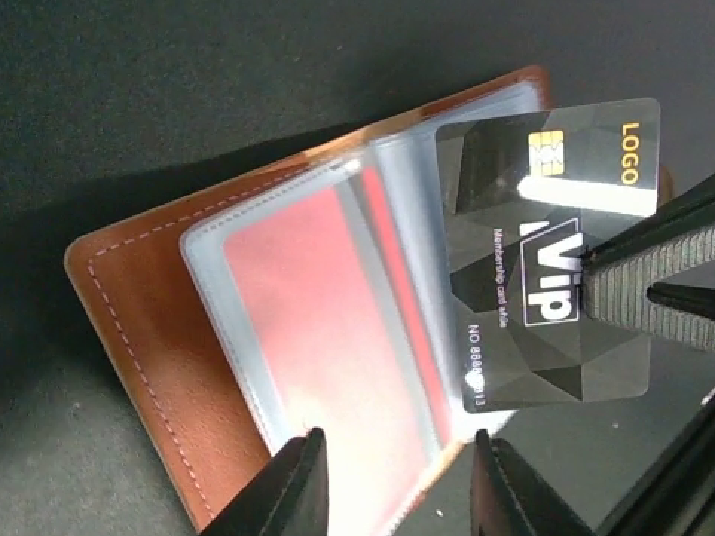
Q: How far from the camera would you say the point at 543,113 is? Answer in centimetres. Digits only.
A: 13.9
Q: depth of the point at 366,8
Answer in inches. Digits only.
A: 6.3
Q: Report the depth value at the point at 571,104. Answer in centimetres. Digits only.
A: 21.8
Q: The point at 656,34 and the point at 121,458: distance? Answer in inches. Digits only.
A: 10.4
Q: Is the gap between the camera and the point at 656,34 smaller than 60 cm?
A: yep
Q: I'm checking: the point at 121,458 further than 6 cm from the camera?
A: yep
